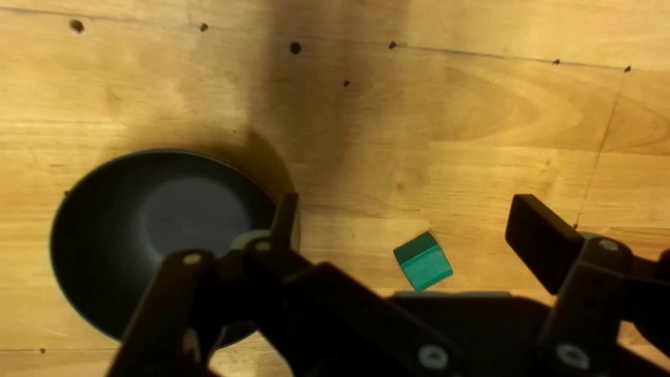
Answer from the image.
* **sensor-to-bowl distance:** 33.1 cm.
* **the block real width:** 4.2 cm.
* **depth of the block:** 35.6 cm.
